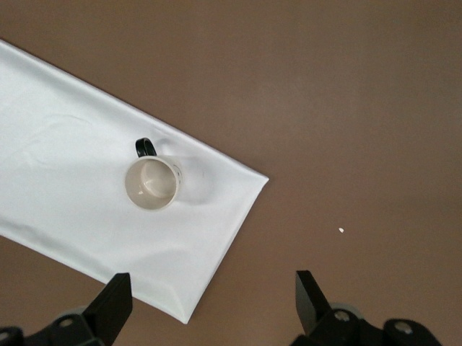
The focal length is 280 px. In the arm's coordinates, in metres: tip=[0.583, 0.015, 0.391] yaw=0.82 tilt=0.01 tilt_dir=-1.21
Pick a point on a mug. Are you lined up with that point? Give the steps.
Mug: pixel (153, 176)
Spot straight below the gripper: (226, 179)
Gap right in the picture ≈ -0.143 m
Gap up in the picture ≈ 0.006 m
Picture right, in the arm's axes = (cos(yaw), sin(yaw)) = (cos(0.82), sin(0.82)) = (0.682, 0.731)
Picture up, in the arm's axes = (-sin(yaw), cos(yaw)) = (-0.731, 0.682)
Move = gap right × picture right + gap up × picture up = -0.143 × (0.682, 0.731) + 0.006 × (-0.731, 0.682) = (-0.102, -0.100) m
Target = tip + move = (0.583, 0.015) + (-0.102, -0.100) = (0.481, -0.085) m
Distance to move = √((-0.102)² + (-0.100)²) = 0.143 m
Lined up (within 0.02 m)? 0.143 ≥ 0.02, so no
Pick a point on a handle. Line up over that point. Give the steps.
Handle: pixel (145, 148)
Spot straight below the gripper: (226, 179)
Gap right in the picture ≈ -0.138 m
Gap up in the picture ≈ 0.064 m
Picture right, in the arm's axes = (cos(yaw), sin(yaw)) = (cos(0.82), sin(0.82)) = (0.682, 0.731)
Picture up, in the arm's axes = (-sin(yaw), cos(yaw)) = (-0.731, 0.682)
Move = gap right × picture right + gap up × picture up = -0.138 × (0.682, 0.731) + 0.064 × (-0.731, 0.682) = (-0.141, -0.057) m
Target = tip + move = (0.583, 0.015) + (-0.141, -0.057) = (0.442, -0.042) m
Distance to move = √((-0.141)² + (-0.057)²) = 0.152 m
Lined up to begin with (within 0.02 m)? 0.152 ≥ 0.02, so no
